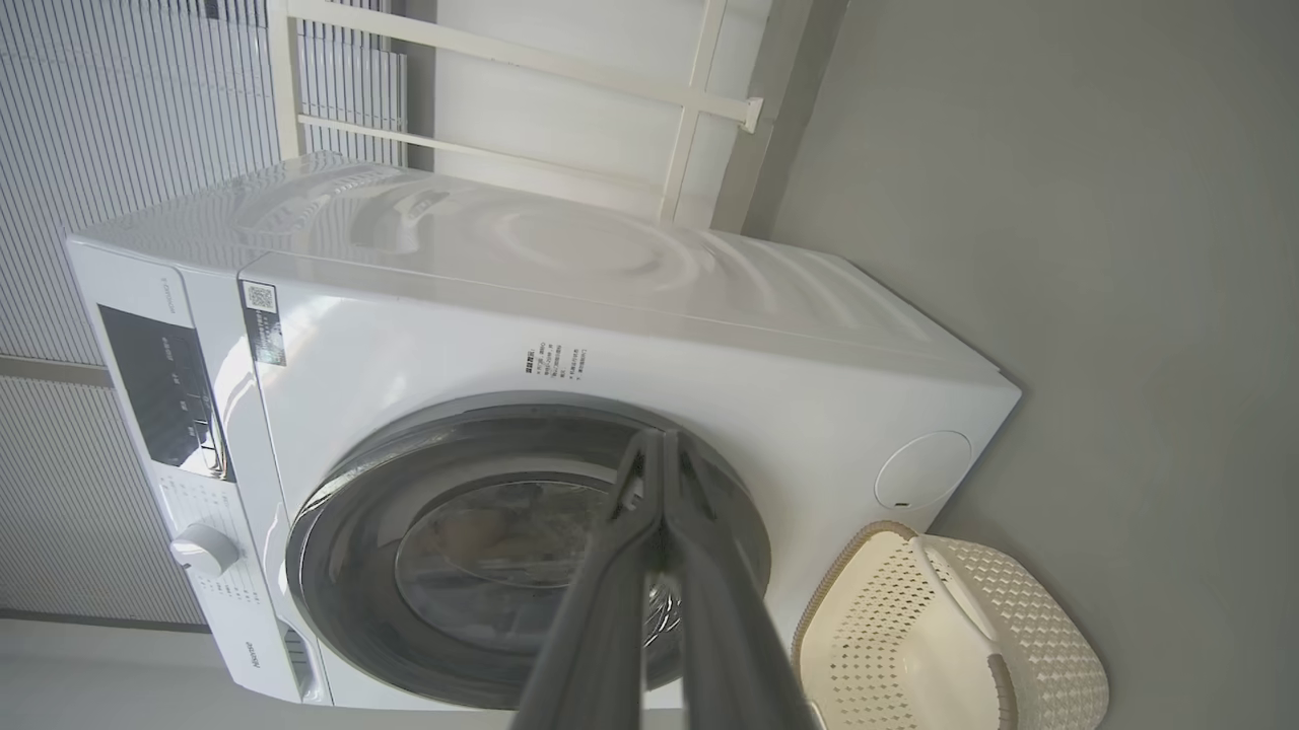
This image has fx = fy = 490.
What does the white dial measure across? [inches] 2.0 inches
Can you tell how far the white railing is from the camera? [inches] 33.1 inches
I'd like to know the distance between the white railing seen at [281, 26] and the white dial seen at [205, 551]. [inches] 35.4 inches
